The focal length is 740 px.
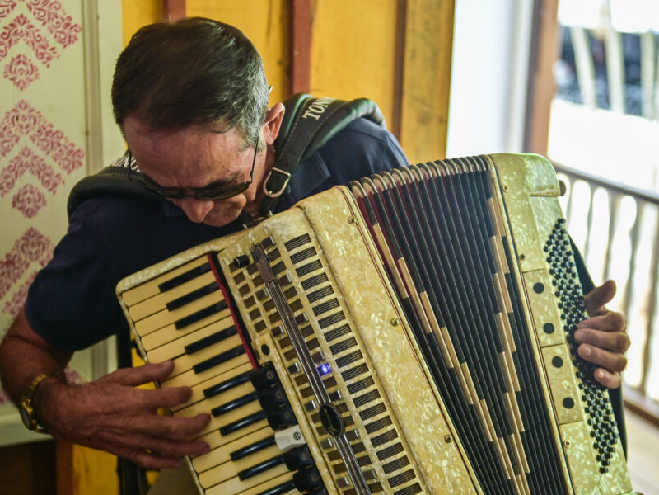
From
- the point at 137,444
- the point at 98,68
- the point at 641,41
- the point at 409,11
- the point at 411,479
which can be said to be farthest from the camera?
the point at 641,41

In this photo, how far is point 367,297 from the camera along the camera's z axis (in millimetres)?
1096

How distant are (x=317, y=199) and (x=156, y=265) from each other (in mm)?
320

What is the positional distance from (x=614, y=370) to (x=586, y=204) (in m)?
4.53

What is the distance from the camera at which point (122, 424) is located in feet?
4.20

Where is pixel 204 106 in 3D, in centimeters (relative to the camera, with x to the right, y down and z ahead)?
(-21, -23, 121)

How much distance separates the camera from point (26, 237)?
1902mm

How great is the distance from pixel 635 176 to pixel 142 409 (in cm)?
704

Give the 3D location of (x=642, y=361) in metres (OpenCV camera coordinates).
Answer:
(1.31, 0.48, 3.08)

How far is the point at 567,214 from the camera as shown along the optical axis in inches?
137

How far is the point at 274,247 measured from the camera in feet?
3.66

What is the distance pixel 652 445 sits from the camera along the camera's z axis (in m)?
2.85

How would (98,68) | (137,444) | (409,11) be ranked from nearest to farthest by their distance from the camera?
(137,444) < (98,68) < (409,11)

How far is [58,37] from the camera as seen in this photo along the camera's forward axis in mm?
1816

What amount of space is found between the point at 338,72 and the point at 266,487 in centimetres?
139

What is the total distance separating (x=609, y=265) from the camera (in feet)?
10.6

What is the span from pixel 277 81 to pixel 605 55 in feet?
29.3

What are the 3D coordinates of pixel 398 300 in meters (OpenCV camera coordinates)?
(0.11, 0.08, 1.13)

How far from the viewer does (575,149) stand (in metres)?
8.04

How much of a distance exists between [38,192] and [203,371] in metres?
0.93

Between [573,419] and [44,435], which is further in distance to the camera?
[44,435]

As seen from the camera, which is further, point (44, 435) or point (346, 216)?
point (44, 435)

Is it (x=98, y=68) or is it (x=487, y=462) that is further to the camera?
(x=98, y=68)
